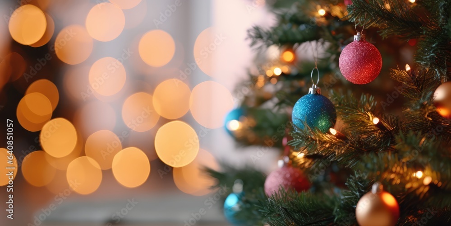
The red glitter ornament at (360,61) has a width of 2.2 inches.
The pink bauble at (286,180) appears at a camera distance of 25.7 inches.
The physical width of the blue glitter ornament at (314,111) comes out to 2.3 inches.
